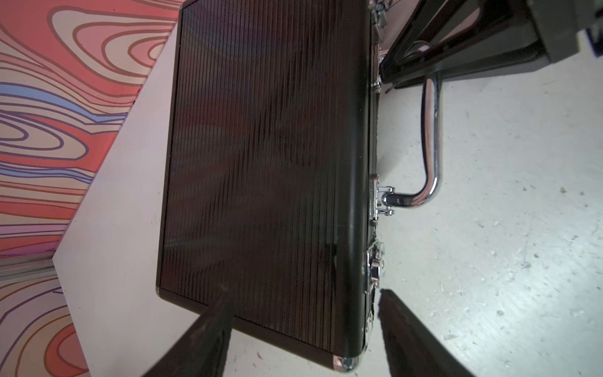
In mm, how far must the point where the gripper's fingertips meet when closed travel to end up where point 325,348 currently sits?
56

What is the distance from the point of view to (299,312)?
13.8 centimetres

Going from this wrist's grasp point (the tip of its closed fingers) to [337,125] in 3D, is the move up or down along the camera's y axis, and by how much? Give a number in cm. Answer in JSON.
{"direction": "up", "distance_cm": 8.8}

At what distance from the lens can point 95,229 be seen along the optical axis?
379 mm

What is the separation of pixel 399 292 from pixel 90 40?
51.0cm

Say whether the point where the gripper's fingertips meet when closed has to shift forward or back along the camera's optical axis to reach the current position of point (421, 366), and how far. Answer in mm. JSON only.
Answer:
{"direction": "back", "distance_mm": 32}

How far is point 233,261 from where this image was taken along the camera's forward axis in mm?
168

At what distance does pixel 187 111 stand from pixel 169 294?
16.6 cm

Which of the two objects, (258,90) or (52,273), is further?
(52,273)

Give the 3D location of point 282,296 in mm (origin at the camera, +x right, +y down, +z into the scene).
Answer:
(-13, 71, 145)

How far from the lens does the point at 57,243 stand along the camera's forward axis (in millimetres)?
457

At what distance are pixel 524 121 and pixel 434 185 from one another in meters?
0.106

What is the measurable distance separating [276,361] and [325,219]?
18.3 centimetres

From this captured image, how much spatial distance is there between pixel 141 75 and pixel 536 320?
1.893 ft

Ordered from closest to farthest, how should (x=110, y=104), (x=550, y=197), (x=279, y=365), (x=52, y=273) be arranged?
(x=550, y=197) → (x=279, y=365) → (x=110, y=104) → (x=52, y=273)

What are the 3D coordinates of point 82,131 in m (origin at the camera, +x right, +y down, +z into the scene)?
(-0.387, -0.090, 0.371)

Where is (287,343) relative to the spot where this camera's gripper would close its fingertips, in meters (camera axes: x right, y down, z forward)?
(-0.010, 0.048, 0.045)

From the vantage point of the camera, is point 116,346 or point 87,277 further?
point 87,277

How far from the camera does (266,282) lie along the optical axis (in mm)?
152

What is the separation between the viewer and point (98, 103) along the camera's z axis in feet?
1.187

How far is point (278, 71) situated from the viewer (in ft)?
0.543

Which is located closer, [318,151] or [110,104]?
[318,151]

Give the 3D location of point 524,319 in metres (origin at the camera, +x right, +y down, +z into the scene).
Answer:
(0.161, 0.091, 0.153)

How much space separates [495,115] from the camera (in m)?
0.167

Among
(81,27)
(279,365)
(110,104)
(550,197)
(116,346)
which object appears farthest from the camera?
(110,104)

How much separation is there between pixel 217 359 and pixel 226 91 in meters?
0.181

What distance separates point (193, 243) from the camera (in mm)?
190
